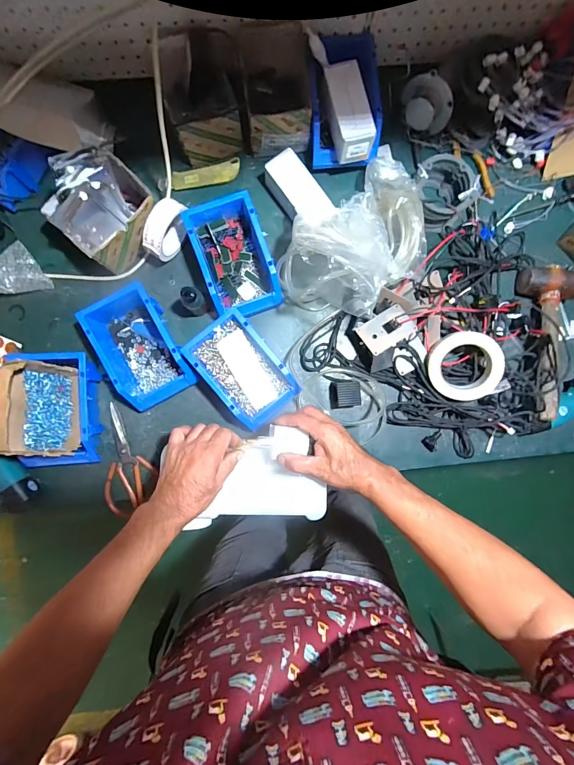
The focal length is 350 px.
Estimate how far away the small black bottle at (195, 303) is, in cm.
58.9
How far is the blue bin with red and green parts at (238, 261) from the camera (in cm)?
60.0
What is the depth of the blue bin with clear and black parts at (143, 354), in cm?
59.8
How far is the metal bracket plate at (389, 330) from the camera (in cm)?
60.6
